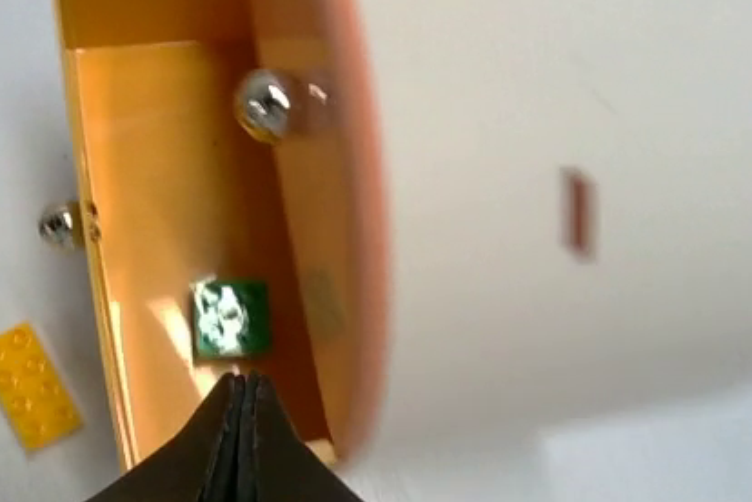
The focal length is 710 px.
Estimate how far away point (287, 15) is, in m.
0.22
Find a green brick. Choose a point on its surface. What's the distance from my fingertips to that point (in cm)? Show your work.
Where the fingertips would meet: pixel (246, 392), depth: about 14.9 cm
Green brick: pixel (229, 310), depth: about 29.7 cm
Ahead = object depth - fingertip depth = 29.7 - 14.9 = 14.8 cm
Right of the fingertips: about -1.3 cm
Down from the fingertips: about -1.8 cm
Straight-line distance = sqrt(ahead^2 + right^2 + down^2) = sqrt(14.8^2 + (-1.3)^2 + (-1.8)^2) = 15.0 cm
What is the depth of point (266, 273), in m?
0.32
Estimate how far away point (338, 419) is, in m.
0.22
